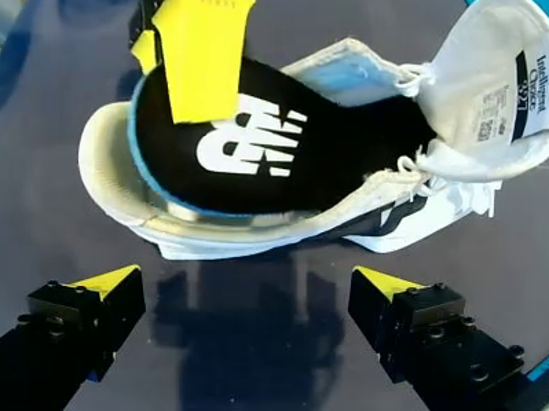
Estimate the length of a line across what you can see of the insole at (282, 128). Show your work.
Actual span ≈ 5.5 cm
Opposite edges: (282, 72), (282, 212)
Apparent span = 212 − 72 = 140 px
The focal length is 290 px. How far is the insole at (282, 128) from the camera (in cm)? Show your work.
Distance from the camera = focal length × actual span / apparent span = 290 × 5.5 / 140 = 11.4 cm
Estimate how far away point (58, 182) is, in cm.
21.2
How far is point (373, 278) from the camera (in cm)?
9.4
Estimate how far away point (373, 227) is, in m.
0.14
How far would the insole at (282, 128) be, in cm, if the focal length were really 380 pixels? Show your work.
Distance from the camera = focal length × actual span / apparent span = 380 × 5.5 / 140 = 14.9 cm
